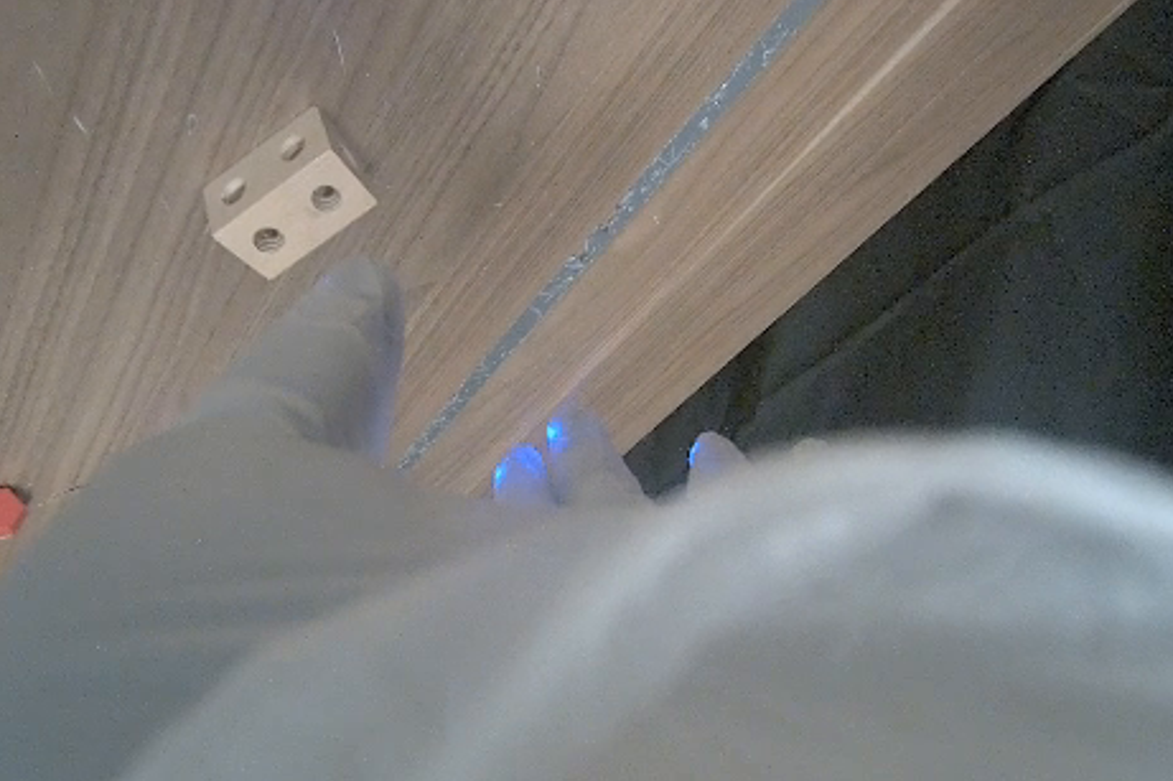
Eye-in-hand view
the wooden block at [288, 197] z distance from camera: 23.2cm.
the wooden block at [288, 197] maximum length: 5.9cm.
